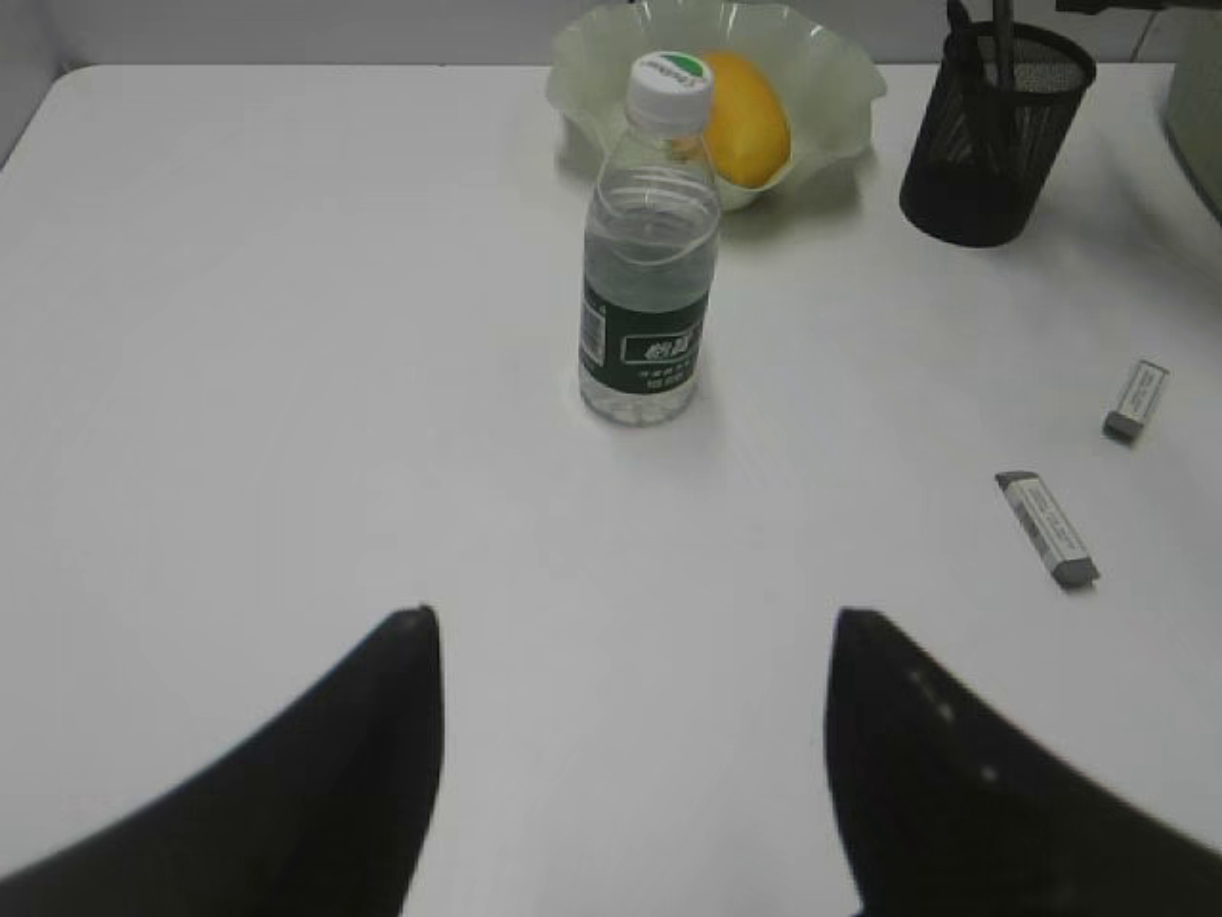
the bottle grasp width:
2.2 in
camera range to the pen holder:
20.2 in
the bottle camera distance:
15.5 in
